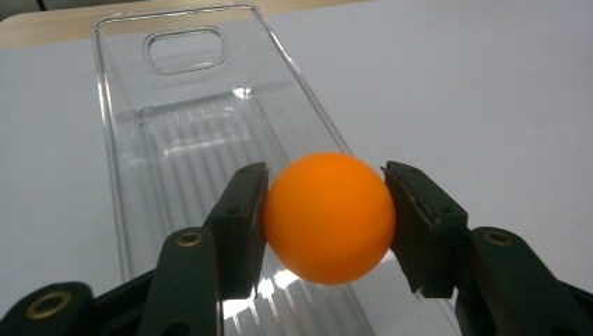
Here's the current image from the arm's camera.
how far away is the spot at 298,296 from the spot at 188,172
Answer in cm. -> Somewhere around 11.0 centimetres.
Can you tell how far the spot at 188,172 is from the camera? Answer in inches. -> About 8.3 inches.
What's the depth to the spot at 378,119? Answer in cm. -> The depth is 25.9 centimetres.
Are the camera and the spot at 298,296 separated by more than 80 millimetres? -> yes
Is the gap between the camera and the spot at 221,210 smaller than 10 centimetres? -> yes
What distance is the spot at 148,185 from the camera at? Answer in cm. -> That's 20.2 centimetres.
